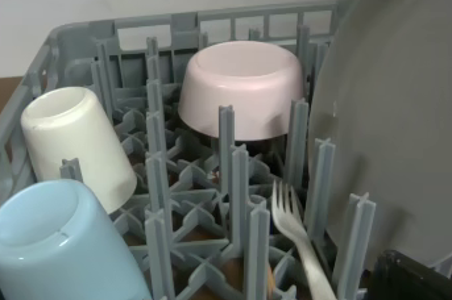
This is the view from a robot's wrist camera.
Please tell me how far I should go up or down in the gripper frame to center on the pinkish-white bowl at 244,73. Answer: down 4.5 cm
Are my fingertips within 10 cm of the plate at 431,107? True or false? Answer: false
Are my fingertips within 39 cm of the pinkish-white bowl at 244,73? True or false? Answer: true
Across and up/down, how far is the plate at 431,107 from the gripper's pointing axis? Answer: right 14.6 cm; down 2.4 cm
